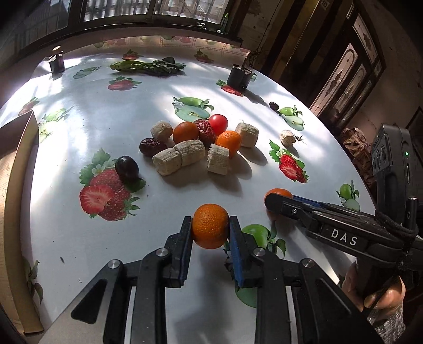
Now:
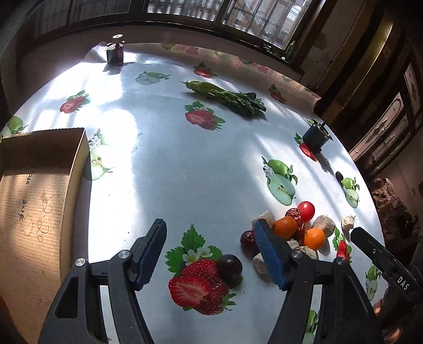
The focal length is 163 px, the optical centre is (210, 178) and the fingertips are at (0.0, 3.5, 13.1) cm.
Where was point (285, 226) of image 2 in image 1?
[183, 129]
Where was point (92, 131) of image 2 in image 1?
[41, 117]
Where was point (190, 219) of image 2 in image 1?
[100, 145]
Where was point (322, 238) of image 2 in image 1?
[235, 136]
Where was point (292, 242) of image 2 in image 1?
[192, 140]
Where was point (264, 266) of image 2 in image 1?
[159, 163]
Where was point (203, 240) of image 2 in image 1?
[109, 156]
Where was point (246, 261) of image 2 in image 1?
[150, 168]
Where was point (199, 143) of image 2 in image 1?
[115, 99]
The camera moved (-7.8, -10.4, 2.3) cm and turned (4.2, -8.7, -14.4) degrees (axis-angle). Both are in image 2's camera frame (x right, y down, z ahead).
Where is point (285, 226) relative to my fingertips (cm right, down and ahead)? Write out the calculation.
In image 1: (183, 129)
Lens distortion: too large to triangulate
Depth by eye ≈ 16.8 cm
Right of the camera ≈ 8.5 cm
Down from the camera ≈ 5.5 cm
Offset = (right, down, depth) − fingertips = (8.5, 5.5, 16.8) − (0.0, 3.5, 13.1) = (8.5, 2.0, 3.7) cm
Between the fingers? no
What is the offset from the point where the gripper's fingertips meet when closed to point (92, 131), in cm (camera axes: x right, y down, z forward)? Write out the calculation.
In image 1: (41, 117)
Lens distortion: too large to triangulate
Depth by eye ≈ 19.1 cm
Right of the camera ≈ -17.9 cm
Down from the camera ≈ -7.2 cm
Offset = (right, down, depth) − fingertips = (-17.9, -7.2, 19.1) − (0.0, 3.5, 13.1) = (-17.9, -10.7, 6.0) cm
Between the fingers? no
